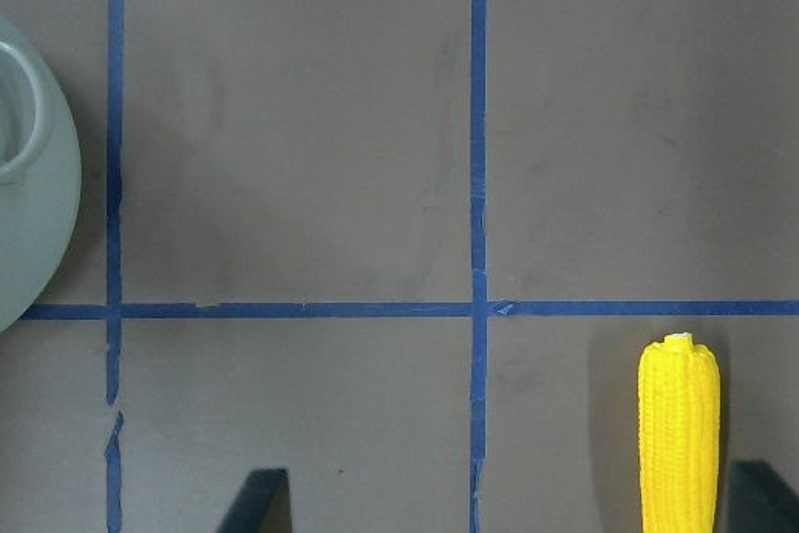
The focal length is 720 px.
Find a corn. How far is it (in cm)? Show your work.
Position in the image: (676, 374)
Edge pixels: (640, 462), (717, 462)
Apparent size = 717 - 640 = 77 px
Real size ≈ 4.7 cm
Depth = focal length · real size / apparent size = 720 · 4.7 / 77 = 43.9 cm
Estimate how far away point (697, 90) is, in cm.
48.7
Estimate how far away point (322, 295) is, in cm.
48.2
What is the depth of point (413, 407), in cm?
48.4
